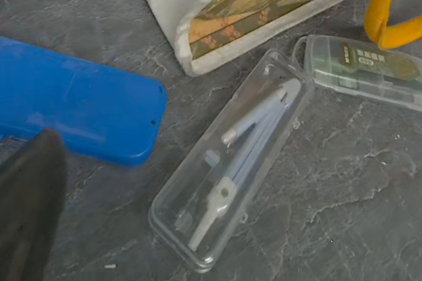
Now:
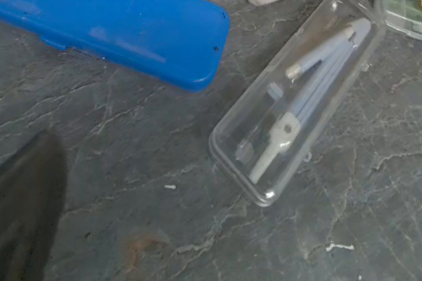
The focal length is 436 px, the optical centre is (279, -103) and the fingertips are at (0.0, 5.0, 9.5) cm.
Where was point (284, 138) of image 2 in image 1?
[221, 202]
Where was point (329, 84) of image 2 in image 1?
[263, 145]
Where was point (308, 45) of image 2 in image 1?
[242, 110]
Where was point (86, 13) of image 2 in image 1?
[23, 101]
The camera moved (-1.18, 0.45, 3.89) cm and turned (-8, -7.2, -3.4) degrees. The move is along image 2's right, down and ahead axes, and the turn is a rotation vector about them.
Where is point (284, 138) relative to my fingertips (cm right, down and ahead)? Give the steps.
Match in image 1: (221, 202)
Lens distortion: small, but non-square pixels can throw off triangulation
Depth by eye ≈ 24.2 cm
Right of the camera ≈ 0.3 cm
Down from the camera ≈ 12.6 cm
From the fingertips = (right, down, depth) − fingertips = (0.3, 12.6, 24.2) − (0.0, 5.0, 9.5) = (0.3, 7.6, 14.7) cm
If I closed now, would that point be between the fingertips? no
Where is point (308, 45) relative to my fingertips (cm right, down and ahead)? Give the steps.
Match in image 1: (242, 110)
Lens distortion: small, but non-square pixels can throw off triangulation
Depth by eye ≈ 28.3 cm
Right of the camera ≈ 1.9 cm
Down from the camera ≈ 9.0 cm
From the fingertips = (right, down, depth) − fingertips = (1.9, 9.0, 28.3) − (0.0, 5.0, 9.5) = (1.9, 4.0, 18.8) cm
If I closed now, would that point be between the fingertips? no
